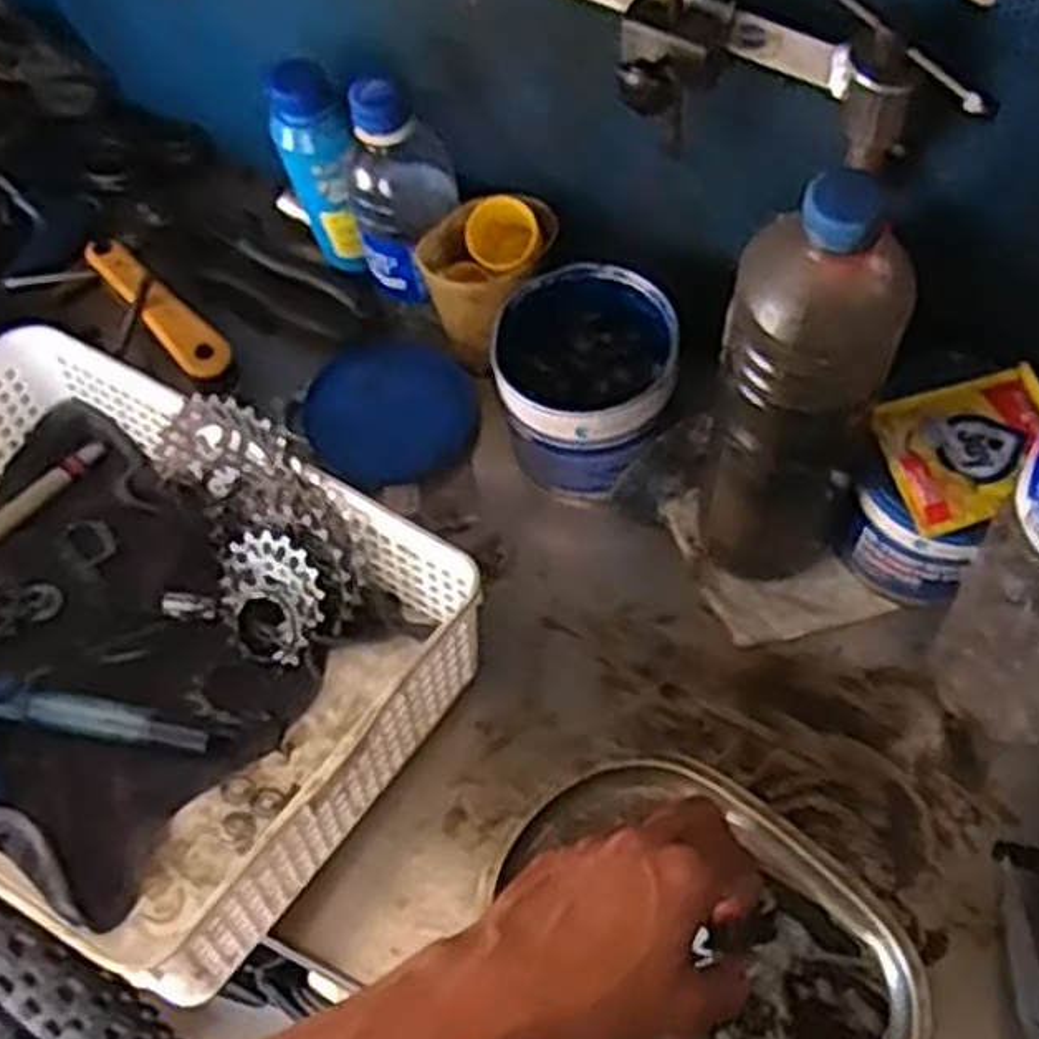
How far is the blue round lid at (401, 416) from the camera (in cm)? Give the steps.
Edge pixels: (300, 416), (481, 416)
Real span ~ 11.1 cm
Apparent span = 481 - 300 = 181 px
Focal length ~ 1200 px
Distance from the camera = focal length * real span / apparent span = 1200 * 11.1 / 181 = 73.6 cm
